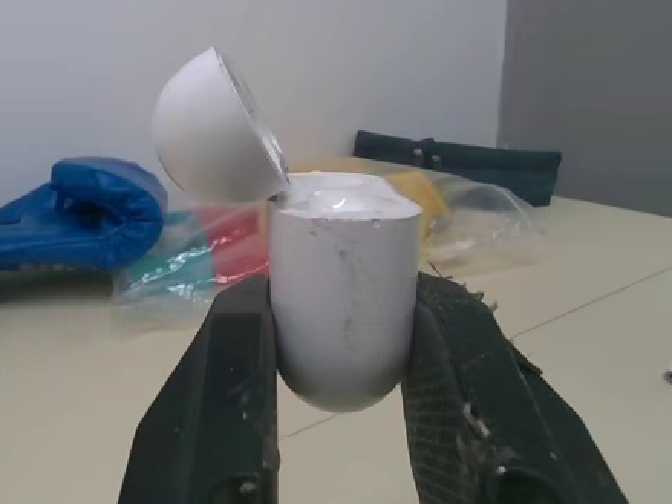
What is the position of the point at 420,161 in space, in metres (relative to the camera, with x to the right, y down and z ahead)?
(0.100, -0.110, 0.729)

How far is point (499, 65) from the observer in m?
0.955

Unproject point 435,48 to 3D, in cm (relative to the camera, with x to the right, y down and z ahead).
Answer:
(14.2, -29.5, 86.6)

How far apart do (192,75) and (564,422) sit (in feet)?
0.199

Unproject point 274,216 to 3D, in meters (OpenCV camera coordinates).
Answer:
(-0.009, -0.005, 0.081)

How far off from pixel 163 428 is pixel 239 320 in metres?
0.018

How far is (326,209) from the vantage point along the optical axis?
7.7cm

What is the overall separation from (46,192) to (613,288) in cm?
51.3

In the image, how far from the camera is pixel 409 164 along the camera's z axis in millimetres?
740

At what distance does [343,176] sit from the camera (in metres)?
0.088

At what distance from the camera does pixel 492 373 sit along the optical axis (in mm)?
69

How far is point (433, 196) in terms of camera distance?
1.924 ft

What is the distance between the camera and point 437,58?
2.862 feet

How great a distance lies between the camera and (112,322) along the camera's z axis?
1.338 feet

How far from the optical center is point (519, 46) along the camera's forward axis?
0.945m

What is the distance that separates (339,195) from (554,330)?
349 millimetres

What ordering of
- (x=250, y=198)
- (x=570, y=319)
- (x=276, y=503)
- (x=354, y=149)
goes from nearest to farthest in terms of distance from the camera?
1. (x=276, y=503)
2. (x=250, y=198)
3. (x=570, y=319)
4. (x=354, y=149)

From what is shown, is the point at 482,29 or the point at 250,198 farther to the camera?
the point at 482,29

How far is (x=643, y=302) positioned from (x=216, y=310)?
1.407ft

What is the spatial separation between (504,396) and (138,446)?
1.57 inches

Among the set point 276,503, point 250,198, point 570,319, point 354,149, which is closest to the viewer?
point 276,503

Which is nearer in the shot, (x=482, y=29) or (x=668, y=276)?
(x=668, y=276)
